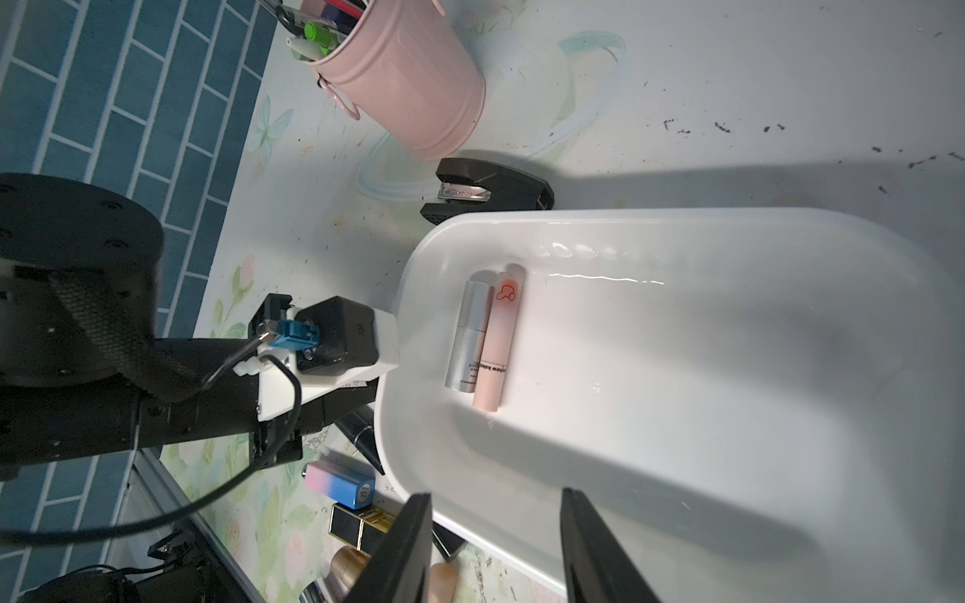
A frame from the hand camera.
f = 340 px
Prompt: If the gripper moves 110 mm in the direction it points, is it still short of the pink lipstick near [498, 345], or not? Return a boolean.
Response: true

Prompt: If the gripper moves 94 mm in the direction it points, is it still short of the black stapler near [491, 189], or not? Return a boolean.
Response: true

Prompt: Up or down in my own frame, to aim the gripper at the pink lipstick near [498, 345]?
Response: down

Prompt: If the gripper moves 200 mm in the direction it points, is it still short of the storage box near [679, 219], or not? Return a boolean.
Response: false

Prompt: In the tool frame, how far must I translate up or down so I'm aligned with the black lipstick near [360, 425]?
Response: down 127 mm

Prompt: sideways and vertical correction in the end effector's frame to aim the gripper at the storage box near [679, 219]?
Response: right 90 mm, up 52 mm

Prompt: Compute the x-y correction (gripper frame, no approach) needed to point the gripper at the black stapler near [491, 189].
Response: right 2 mm, up 51 mm

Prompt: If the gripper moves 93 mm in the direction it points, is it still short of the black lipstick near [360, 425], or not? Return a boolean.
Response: true

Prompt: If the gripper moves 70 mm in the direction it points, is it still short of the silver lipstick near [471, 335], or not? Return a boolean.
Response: true

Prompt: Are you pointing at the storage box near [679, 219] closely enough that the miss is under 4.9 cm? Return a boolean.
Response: false

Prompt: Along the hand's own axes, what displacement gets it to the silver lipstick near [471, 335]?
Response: left 13 mm, down 37 mm, forward 151 mm

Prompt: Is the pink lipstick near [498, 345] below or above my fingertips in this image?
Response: above

